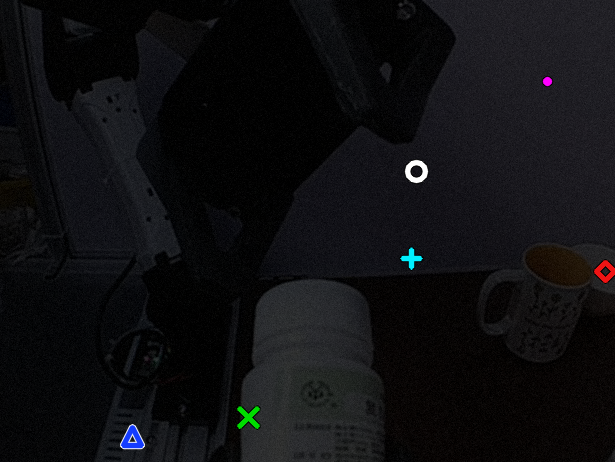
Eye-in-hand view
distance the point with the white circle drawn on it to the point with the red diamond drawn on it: 30.8cm
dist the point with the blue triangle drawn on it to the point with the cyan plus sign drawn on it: 47.8cm
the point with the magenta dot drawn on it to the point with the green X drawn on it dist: 67.9cm
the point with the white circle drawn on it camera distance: 67.4cm
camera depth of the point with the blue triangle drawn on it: 44.7cm
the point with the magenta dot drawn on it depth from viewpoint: 61.4cm
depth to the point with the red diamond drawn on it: 59.5cm
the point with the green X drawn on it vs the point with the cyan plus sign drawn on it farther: the point with the cyan plus sign drawn on it
